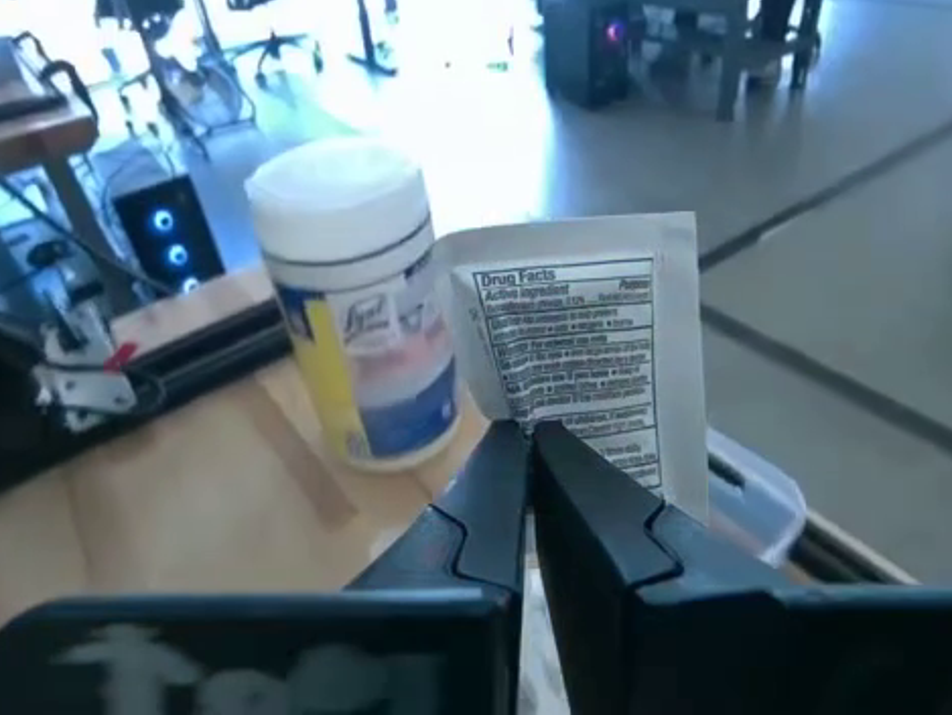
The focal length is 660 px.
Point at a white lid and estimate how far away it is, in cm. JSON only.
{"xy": [337, 189], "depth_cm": 36.7}
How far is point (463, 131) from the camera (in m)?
3.37
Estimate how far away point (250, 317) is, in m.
0.62
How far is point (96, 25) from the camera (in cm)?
339.7
